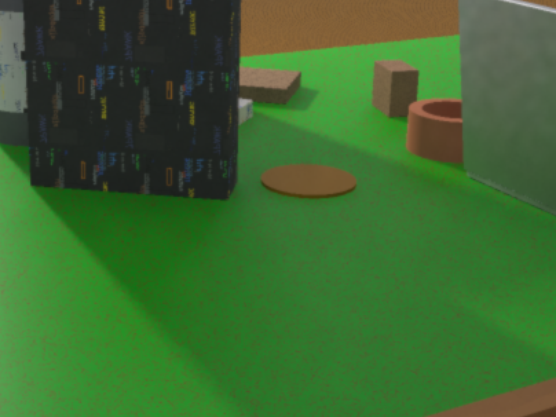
Tell me the distance between the camera and the coaster at x=308, y=180. I'd say 4.0 ft.
Based on this photo, what's the distance between the coaster at x=308, y=180 and the box at x=132, y=32? Approximately 0.8 ft.
How far away does the box at x=132, y=32 sit from the point where this was shot? 3.6 ft, roughly.
What is the depth value of the spot at pixel x=409, y=146? I'd say 4.4 ft.
What distance separates the spot at pixel x=215, y=90 from the camera? Estimated at 3.6 ft.
Depth reading at the spot at pixel x=278, y=169? About 4.1 ft from the camera.
